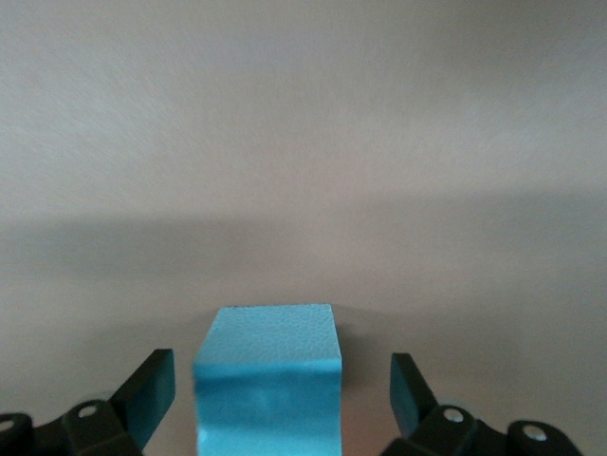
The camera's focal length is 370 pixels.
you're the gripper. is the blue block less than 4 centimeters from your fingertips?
Yes.
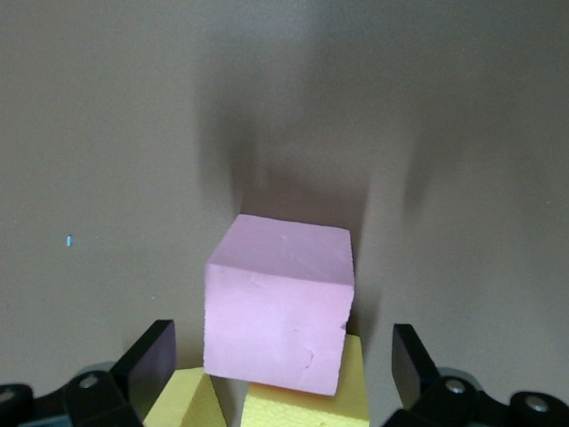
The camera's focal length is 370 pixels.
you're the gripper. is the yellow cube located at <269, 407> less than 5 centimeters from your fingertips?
Yes.
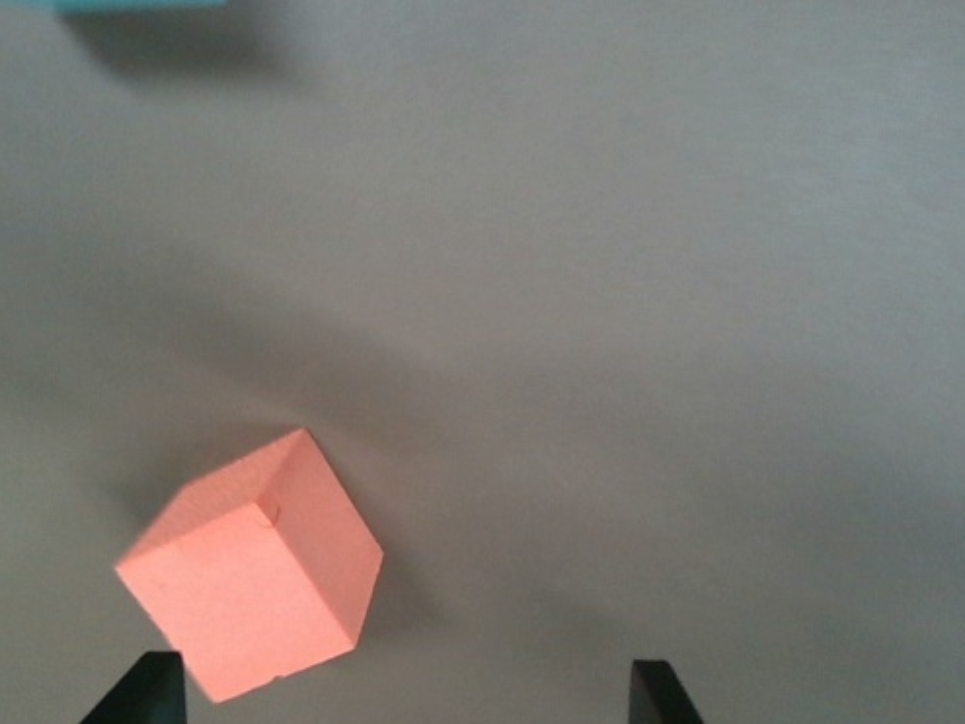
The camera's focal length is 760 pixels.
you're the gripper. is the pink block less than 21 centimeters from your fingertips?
Yes.
